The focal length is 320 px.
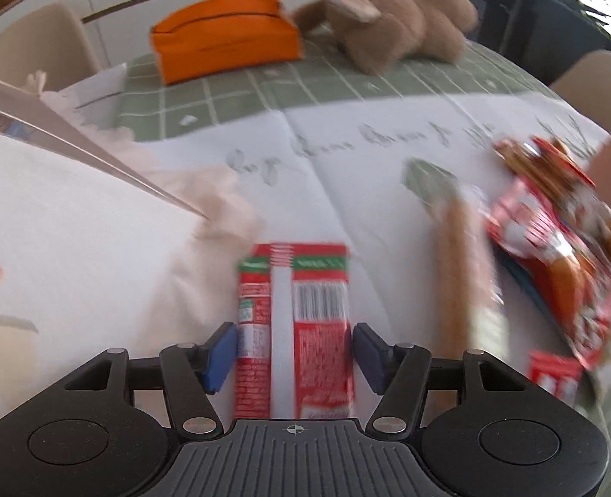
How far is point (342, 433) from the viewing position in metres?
0.06

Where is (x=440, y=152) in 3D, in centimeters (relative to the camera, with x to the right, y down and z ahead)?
(11.5, -8.1, 24.8)

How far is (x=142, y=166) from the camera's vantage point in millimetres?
191

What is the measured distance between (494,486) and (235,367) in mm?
129

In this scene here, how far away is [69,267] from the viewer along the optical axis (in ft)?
0.35

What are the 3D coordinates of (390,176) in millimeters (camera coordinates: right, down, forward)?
(63, -53, 227)

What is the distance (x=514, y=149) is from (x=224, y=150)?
0.25 metres

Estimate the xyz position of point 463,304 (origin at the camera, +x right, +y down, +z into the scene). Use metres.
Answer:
(0.078, 0.027, 0.144)

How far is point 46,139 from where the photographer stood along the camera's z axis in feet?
0.33

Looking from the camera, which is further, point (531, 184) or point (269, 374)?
point (531, 184)

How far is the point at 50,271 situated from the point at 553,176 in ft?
1.13

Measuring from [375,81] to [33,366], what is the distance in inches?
14.29

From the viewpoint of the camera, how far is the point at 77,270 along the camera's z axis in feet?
0.36

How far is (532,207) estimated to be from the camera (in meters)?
0.18

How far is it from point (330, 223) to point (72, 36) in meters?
1.01

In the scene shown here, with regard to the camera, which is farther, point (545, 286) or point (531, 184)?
point (531, 184)

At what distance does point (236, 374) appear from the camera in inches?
5.54

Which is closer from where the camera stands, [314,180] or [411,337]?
[411,337]

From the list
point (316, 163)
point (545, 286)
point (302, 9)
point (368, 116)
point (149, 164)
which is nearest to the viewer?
point (545, 286)

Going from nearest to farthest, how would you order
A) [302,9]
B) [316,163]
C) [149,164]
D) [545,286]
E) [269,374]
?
1. [269,374]
2. [545,286]
3. [149,164]
4. [316,163]
5. [302,9]

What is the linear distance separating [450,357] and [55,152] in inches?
8.23

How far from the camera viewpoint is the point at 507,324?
6.64 inches

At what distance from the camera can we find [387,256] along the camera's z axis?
19.1cm
